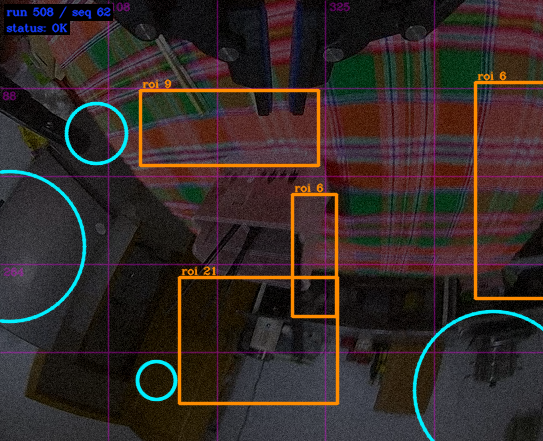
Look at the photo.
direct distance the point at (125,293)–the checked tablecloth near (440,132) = 4.443 meters
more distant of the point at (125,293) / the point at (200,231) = The point at (125,293)
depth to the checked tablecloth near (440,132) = 0.233 meters
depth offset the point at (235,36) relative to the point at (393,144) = -0.202 meters
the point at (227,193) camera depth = 0.339 meters
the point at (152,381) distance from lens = 1.588 meters
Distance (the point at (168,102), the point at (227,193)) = 0.148 meters
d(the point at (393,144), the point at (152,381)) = 2.113 meters
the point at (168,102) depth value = 0.319 meters
